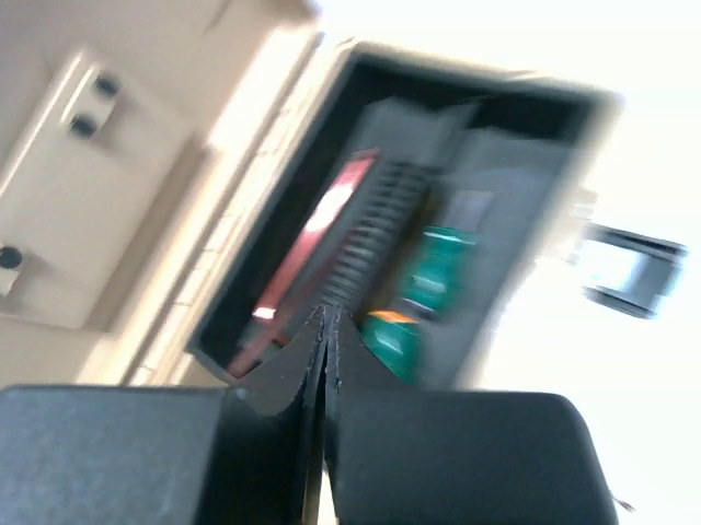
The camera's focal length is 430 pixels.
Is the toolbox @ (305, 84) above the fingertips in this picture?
Yes.
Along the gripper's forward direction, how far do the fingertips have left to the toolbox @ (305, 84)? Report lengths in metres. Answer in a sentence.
The gripper's remaining advance to be level with the toolbox @ (305, 84) is 0.243 m.
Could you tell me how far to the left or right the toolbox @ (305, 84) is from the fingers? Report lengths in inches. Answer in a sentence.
Relative to the jaws, the side-to-side position of the toolbox @ (305, 84) is 1.2 in left.
